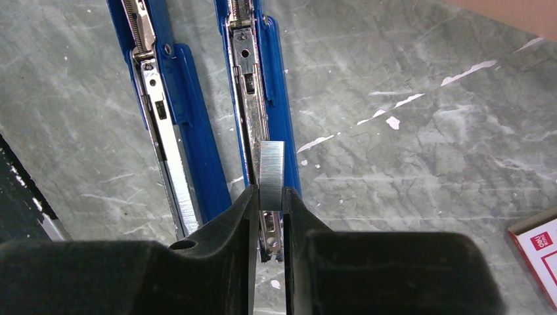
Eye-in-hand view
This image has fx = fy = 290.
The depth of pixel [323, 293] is 0.03 meters.
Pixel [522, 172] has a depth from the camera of 0.17 meters.
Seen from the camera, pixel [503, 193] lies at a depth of 0.18 meters.
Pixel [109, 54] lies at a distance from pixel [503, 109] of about 0.25 meters.
